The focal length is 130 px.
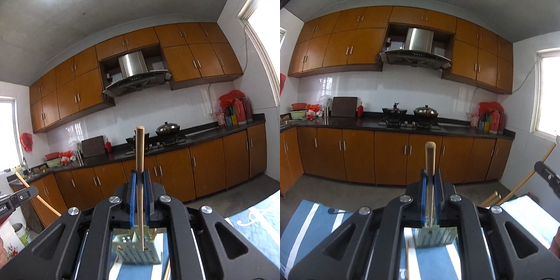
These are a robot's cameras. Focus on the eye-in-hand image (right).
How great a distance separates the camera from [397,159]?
4.672ft

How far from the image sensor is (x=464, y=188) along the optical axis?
5.451ft

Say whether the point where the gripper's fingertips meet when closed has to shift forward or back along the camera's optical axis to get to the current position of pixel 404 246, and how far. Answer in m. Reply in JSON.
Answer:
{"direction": "forward", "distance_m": 0.180}

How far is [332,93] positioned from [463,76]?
6.146 ft

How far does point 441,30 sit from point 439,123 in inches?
52.92

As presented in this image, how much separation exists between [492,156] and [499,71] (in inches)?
50.22

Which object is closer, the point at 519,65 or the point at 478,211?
the point at 478,211

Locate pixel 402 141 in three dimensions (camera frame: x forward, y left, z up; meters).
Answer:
(1.376, 0.186, -0.021)

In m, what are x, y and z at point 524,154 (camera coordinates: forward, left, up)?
(1.380, -1.414, -0.199)

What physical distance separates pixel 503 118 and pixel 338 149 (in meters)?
2.280

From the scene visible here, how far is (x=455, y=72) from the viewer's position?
1436mm

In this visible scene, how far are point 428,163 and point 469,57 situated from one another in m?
1.811

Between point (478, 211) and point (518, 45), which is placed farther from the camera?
point (518, 45)

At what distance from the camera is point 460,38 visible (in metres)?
1.302

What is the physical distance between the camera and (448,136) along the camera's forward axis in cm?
143.9

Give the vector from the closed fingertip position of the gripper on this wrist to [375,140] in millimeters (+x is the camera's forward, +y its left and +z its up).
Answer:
(1195, 478, 32)

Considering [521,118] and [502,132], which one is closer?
[521,118]

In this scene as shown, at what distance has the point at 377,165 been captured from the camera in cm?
140.6

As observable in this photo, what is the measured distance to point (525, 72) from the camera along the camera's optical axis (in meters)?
1.271

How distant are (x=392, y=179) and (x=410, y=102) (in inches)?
41.64

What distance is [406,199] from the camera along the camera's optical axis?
2.97 inches

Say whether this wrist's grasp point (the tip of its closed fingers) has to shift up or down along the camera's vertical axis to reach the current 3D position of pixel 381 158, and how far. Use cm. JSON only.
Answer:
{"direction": "down", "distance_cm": 16.8}

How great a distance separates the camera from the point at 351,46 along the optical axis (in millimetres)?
1141

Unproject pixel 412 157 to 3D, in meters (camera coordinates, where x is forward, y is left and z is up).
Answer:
(1.445, 0.080, -0.192)

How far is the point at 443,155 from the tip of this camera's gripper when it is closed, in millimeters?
1395
